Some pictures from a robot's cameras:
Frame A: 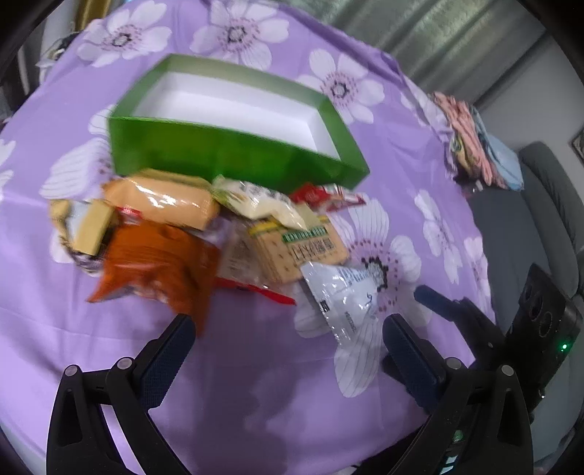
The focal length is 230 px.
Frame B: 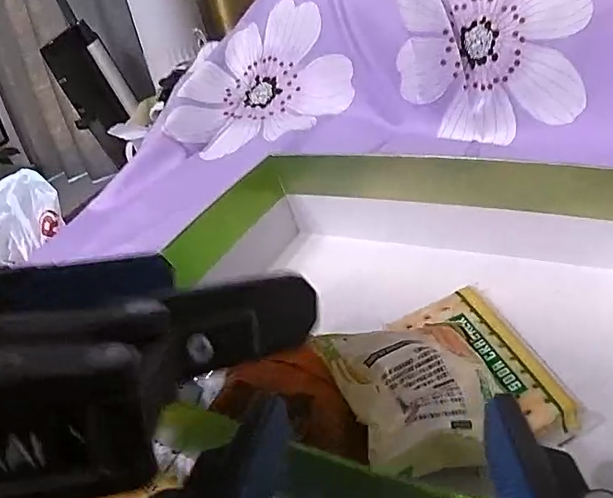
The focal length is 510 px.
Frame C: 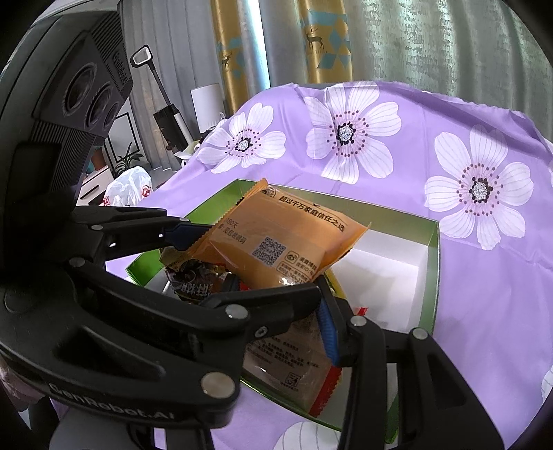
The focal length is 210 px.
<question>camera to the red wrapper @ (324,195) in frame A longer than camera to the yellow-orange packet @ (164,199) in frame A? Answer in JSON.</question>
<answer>{"result": true}</answer>
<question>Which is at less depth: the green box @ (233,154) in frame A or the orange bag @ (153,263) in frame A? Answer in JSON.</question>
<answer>{"result": "orange bag"}</answer>
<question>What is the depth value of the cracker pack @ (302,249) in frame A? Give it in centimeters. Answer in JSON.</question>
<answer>{"result_cm": 19.0}</answer>
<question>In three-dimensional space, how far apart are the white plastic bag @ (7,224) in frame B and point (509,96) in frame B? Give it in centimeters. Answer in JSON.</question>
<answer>{"result_cm": 76.7}</answer>
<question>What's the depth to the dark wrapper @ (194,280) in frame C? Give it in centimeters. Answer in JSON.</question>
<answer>{"result_cm": 14.4}</answer>
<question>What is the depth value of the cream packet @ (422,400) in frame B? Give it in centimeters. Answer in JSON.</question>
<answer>{"result_cm": 17.4}</answer>
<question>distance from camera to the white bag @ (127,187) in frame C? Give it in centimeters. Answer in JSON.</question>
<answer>{"result_cm": 64.3}</answer>
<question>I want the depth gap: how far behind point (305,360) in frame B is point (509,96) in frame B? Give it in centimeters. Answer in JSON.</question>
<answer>{"result_cm": 23.8}</answer>
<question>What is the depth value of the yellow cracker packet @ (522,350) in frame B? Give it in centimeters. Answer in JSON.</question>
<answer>{"result_cm": 22.2}</answer>
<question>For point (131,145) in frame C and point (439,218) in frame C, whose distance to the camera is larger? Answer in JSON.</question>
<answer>{"result": "point (131,145) in frame C"}</answer>
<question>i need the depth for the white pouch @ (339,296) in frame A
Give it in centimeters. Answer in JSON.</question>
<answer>{"result_cm": 16.9}</answer>
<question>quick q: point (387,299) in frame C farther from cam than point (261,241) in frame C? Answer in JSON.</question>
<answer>{"result": true}</answer>
